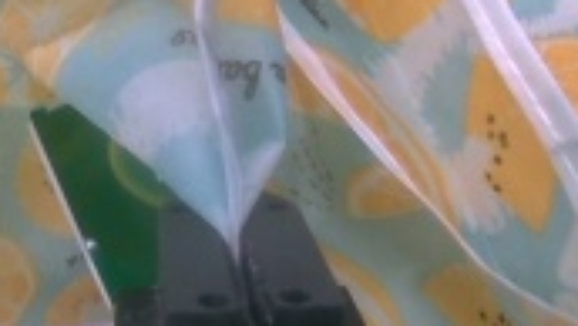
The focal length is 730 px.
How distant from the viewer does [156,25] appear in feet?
0.41

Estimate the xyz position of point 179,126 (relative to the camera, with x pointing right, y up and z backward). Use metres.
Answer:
(-0.018, 0.006, -0.116)

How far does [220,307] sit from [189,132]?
0.04 m

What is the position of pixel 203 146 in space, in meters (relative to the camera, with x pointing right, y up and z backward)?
(-0.013, 0.003, -0.113)

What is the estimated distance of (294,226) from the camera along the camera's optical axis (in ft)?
0.35

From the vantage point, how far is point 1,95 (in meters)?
0.18

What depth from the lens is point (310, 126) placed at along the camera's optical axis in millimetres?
174

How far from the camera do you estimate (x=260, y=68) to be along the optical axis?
0.12 meters

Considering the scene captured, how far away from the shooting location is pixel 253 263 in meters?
0.09

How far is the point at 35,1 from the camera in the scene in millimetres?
152

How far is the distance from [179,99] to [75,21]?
0.132 feet

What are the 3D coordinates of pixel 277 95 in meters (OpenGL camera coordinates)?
(-0.002, 0.011, -0.123)

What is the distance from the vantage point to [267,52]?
12.3 centimetres

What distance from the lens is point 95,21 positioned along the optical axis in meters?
0.14
